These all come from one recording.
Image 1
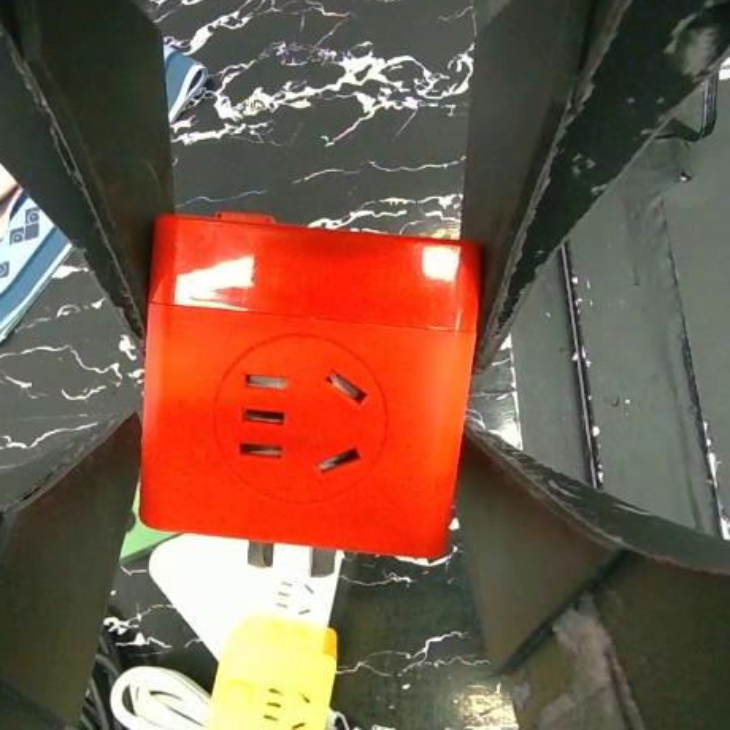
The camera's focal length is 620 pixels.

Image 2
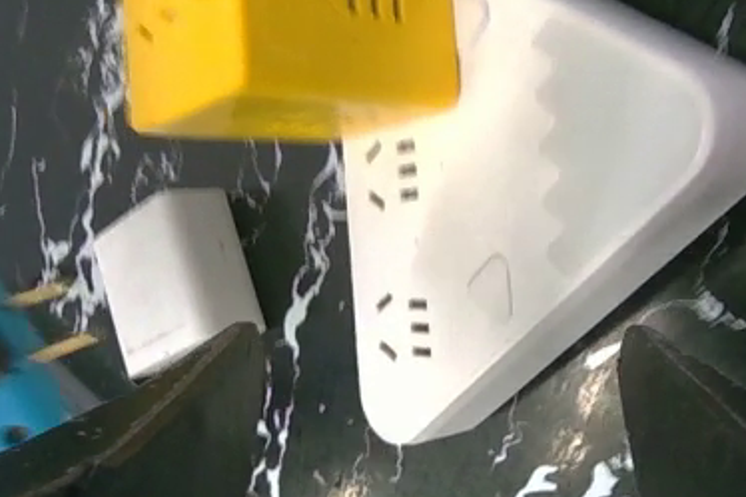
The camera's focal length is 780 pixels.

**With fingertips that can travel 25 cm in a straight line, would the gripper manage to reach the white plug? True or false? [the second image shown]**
true

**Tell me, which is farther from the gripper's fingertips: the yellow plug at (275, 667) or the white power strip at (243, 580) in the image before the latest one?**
the white power strip

